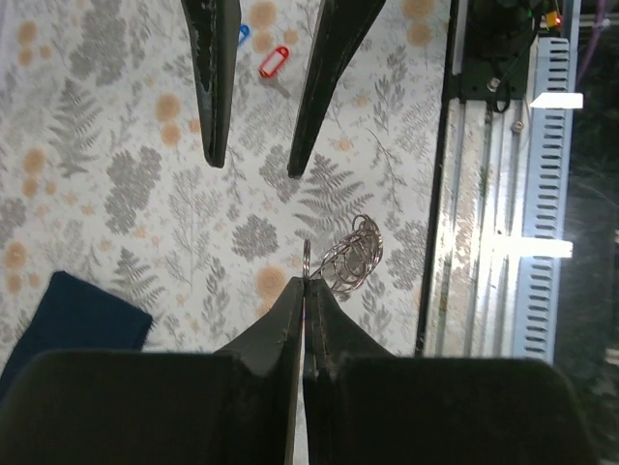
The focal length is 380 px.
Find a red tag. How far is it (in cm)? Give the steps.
Pixel: (274, 62)
Opposite edges: (262, 75), (286, 47)
Span in the image = sqrt((286 - 262)**2 + (75 - 47)**2) = 37 px
Real span ~ 4.8 cm
Depth = focal length * real span / span in the image = 380 * 4.8 / 37 = 49.3 cm
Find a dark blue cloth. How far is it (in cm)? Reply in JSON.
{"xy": [78, 315], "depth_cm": 49.9}
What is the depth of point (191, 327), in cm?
48.9
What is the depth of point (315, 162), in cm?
47.0
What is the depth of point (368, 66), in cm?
46.6
